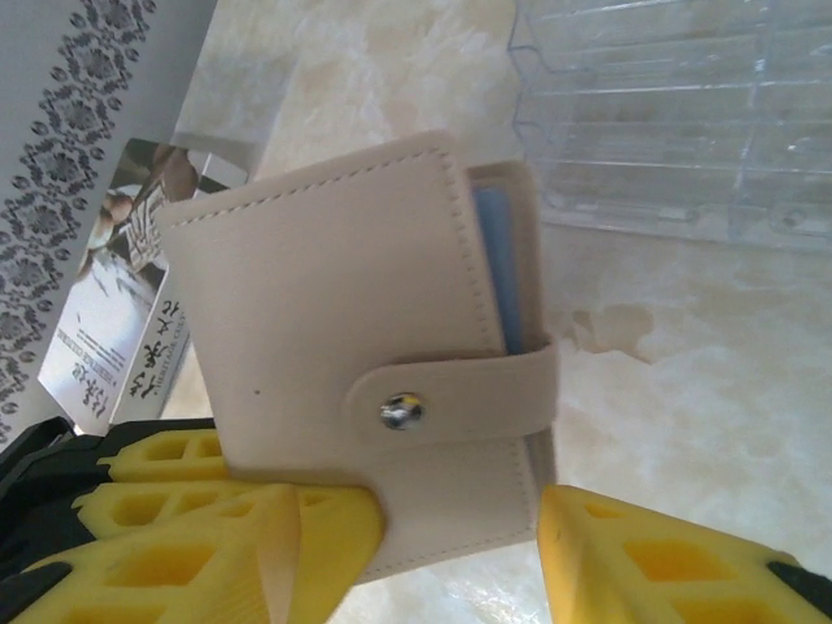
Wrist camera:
If a marble started at the tray at (676, 117) and rolled straight toward the right edge of the photo, would it cross the photo's centre line?
no
Facing the lens head-on, would the tray at (676, 117) be off to your right or left?
left
